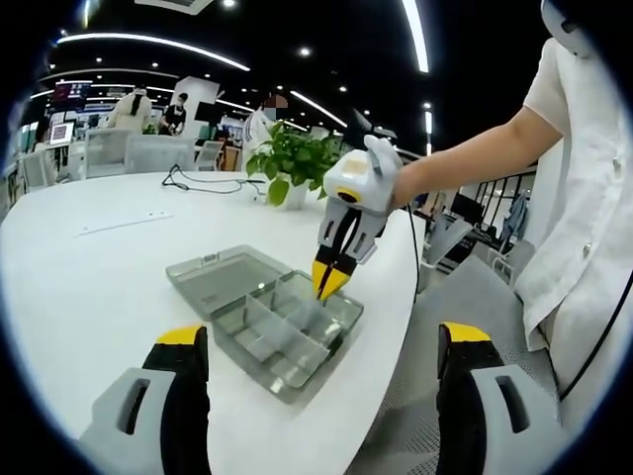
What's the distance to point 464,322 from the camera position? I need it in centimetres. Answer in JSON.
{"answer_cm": 22.3}

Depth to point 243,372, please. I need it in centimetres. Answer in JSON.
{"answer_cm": 17.1}

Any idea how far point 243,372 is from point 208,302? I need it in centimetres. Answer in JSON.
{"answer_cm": 9.2}

